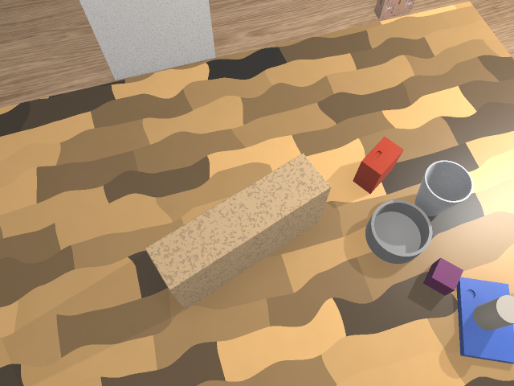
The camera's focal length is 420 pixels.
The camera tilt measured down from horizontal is 64 deg.
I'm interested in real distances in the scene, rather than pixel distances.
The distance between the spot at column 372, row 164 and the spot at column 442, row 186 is 13.2 centimetres.
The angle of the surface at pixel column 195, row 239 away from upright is 90 deg.
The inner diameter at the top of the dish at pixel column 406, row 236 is 8.5 centimetres.
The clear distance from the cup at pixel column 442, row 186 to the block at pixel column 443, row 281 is 7.7 centimetres.
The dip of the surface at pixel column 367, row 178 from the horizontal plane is 90 deg.
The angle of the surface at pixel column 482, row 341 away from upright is 90 deg.
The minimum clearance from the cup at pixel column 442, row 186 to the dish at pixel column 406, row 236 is 1.2 centimetres.
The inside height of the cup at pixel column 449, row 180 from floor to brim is 8.2 centimetres.
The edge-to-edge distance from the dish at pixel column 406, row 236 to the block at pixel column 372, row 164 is 3.5 centimetres.
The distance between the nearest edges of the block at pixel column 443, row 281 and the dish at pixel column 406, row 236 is 2.5 centimetres.
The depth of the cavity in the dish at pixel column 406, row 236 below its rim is 3.6 centimetres.
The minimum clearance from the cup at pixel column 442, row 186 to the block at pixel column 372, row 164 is 4.9 centimetres.
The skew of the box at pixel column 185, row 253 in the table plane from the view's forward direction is 56 deg.
